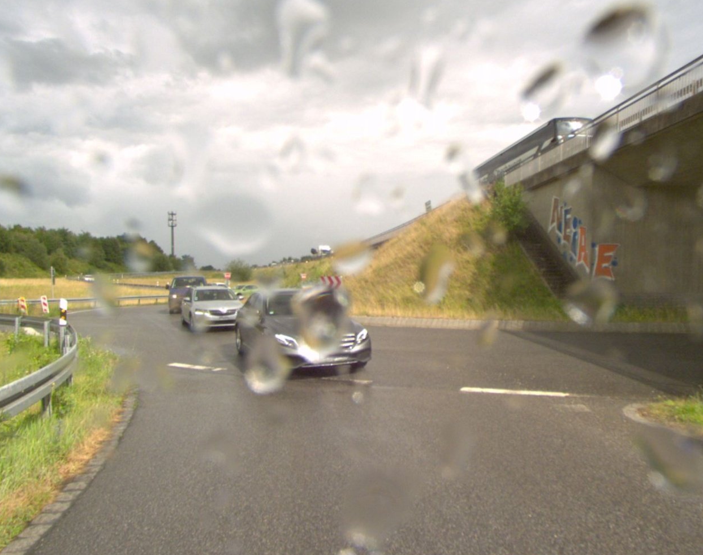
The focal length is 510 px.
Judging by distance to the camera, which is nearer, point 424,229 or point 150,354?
point 150,354

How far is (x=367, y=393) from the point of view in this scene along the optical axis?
8075 millimetres

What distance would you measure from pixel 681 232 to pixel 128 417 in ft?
69.5

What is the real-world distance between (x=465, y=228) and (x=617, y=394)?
18334 millimetres

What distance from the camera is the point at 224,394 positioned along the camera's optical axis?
8144 millimetres

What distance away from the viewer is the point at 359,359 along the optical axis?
29.8 feet

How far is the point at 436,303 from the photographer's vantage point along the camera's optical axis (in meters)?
20.7

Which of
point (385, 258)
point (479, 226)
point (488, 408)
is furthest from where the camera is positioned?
point (385, 258)

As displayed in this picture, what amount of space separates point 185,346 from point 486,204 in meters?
18.0

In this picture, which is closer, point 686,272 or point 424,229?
point 686,272

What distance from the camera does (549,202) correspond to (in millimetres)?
23784

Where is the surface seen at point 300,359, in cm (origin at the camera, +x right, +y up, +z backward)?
(-82, -135, -844)

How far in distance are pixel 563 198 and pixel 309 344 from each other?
17728 mm

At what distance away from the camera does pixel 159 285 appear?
78.0 meters

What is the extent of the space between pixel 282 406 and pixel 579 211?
58.4 feet

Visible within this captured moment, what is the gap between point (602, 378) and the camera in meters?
8.66

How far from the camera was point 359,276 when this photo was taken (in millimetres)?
30235

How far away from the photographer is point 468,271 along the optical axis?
72.7ft

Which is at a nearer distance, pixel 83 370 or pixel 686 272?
pixel 83 370

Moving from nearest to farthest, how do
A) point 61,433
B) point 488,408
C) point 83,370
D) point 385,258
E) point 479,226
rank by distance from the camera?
point 61,433 < point 488,408 < point 83,370 < point 479,226 < point 385,258

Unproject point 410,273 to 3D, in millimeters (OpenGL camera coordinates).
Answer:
(2813, 152, -24047)

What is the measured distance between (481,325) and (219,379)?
887 centimetres

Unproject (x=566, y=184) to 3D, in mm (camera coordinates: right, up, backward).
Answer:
(9400, 3991, -22159)
